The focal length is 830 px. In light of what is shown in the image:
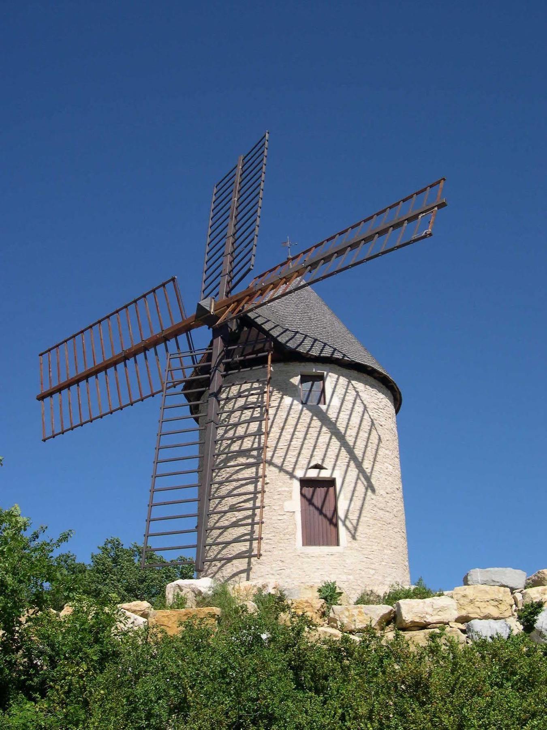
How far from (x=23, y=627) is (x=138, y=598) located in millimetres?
11471

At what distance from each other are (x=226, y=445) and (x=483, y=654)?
6398 millimetres

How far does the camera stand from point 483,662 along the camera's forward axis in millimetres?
10570

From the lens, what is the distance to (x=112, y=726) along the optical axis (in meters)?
9.45

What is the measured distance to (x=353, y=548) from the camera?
1442cm

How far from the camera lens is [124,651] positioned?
11.2 metres

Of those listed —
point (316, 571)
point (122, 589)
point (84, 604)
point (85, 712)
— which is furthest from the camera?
point (122, 589)

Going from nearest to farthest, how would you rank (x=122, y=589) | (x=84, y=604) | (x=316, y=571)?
(x=84, y=604)
(x=316, y=571)
(x=122, y=589)

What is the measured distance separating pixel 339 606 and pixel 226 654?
257cm

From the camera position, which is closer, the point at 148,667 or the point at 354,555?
the point at 148,667

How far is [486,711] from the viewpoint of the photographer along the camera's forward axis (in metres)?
9.33

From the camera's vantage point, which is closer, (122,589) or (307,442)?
(307,442)

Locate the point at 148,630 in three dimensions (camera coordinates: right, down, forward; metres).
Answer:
(-1.81, 3.83, 11.99)

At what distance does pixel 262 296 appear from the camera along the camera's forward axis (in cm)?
1611

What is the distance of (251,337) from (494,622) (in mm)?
7051

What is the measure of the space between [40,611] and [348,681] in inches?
179

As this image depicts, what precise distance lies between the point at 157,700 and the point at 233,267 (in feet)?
32.4

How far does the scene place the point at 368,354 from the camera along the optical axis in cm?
1675

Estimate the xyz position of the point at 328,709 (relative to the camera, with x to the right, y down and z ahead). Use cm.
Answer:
(63, 392, 949)

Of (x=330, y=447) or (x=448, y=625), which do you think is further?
(x=330, y=447)

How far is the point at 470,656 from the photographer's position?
10594mm

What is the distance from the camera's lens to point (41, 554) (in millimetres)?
11602

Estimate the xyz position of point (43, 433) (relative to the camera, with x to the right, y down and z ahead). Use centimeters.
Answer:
(-511, 153, 1855)
